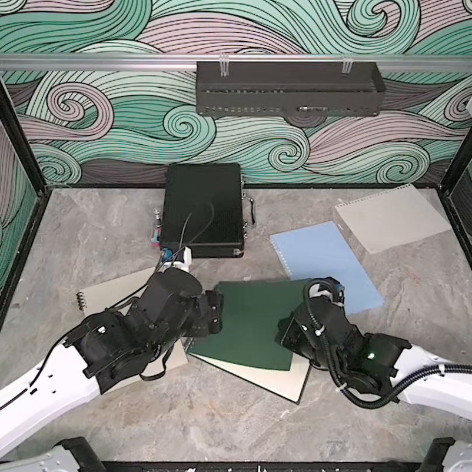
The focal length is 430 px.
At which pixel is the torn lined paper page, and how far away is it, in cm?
(396, 216), 116.8 cm
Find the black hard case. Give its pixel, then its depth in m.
(204, 203), 1.141 m
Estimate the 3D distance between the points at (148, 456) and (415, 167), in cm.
101.9
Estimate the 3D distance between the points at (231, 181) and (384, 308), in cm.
51.3
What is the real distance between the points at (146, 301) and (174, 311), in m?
0.037
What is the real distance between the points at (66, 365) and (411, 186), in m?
1.085
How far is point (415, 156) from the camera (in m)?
1.224
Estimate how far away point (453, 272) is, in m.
1.049
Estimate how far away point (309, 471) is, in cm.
77.8
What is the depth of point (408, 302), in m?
0.997
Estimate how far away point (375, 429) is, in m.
0.820
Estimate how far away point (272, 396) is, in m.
0.857
